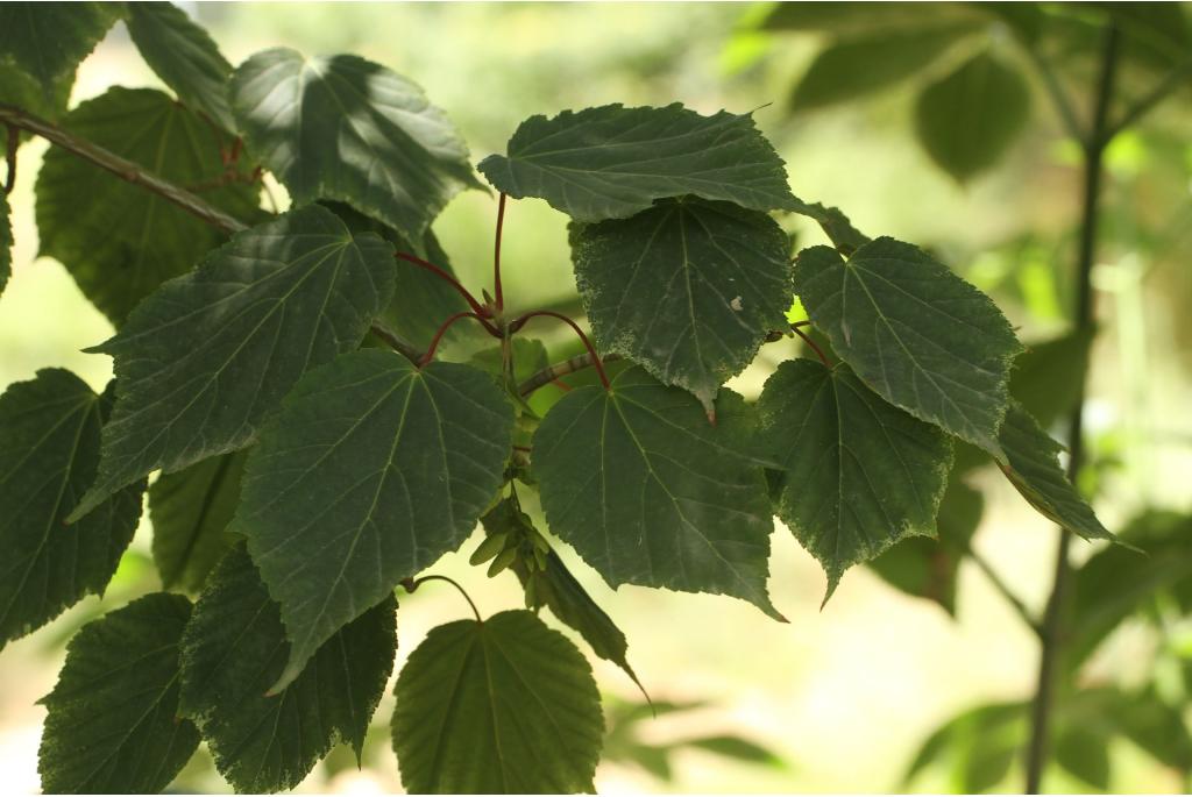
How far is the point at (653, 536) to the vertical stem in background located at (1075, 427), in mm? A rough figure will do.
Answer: 649 mm
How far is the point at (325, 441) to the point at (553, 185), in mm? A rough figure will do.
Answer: 127 mm
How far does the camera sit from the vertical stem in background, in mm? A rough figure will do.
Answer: 1227 mm
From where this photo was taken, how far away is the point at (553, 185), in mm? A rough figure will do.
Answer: 679 mm
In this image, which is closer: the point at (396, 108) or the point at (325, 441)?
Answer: the point at (325, 441)
